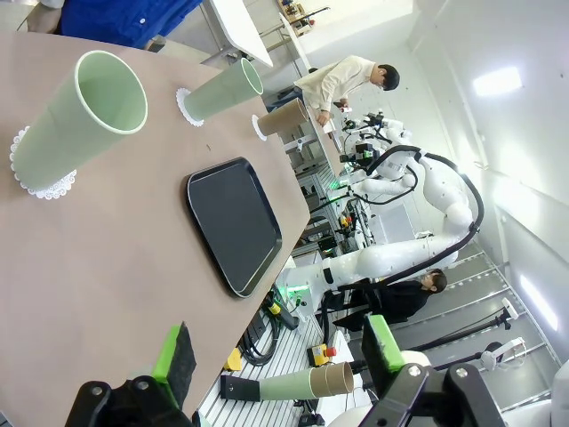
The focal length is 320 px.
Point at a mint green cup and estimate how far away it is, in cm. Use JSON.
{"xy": [100, 106], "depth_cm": 27.0}
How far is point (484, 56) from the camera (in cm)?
272.4
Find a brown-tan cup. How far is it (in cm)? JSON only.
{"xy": [291, 115], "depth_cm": 100.3}
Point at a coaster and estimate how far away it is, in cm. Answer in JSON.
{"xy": [58, 190], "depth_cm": 31.2}
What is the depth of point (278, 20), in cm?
370.9
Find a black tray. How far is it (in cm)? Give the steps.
Pixel: (226, 199)
Endpoints: (210, 168), (262, 274)
Apparent size = sqrt((262 - 210)^2 + (274 - 168)^2) = 118 px
Real size ≈ 25.8 cm
Depth = focal length * real size / apparent size = 320 * 25.8 / 118 = 70.0 cm
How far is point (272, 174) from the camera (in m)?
0.997
